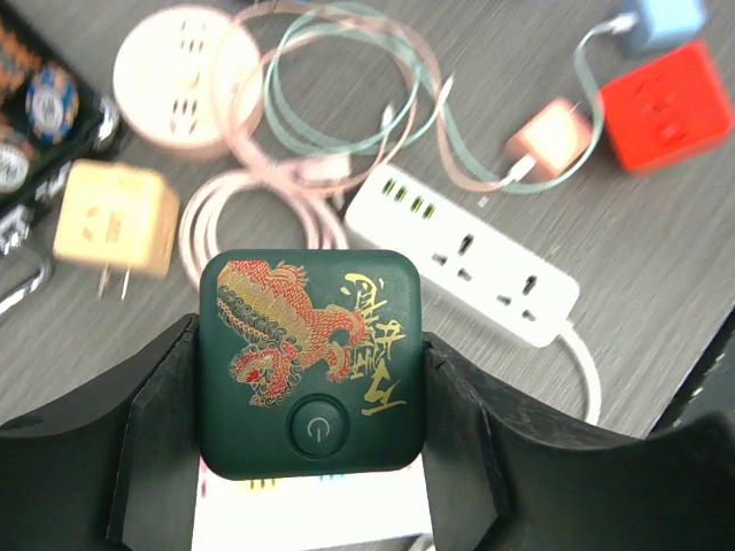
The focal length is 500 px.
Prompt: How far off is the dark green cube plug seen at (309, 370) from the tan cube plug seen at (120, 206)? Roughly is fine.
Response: 0.22m

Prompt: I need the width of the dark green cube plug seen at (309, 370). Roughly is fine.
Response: 0.05m

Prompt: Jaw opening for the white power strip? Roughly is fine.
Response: 0.06m

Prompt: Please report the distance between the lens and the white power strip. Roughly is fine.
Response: 0.33m

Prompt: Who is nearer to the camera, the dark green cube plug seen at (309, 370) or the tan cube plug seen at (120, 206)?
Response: the dark green cube plug

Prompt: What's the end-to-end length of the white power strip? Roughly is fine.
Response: 0.16m

